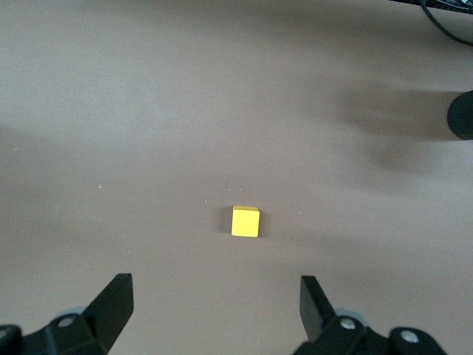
In order to align with the block located at (245,221), should the arm translate left or right?
=> right
Forward gap along the gripper's pointing direction between gripper tips and the block located at (245,221) in millimeters?
=> 371
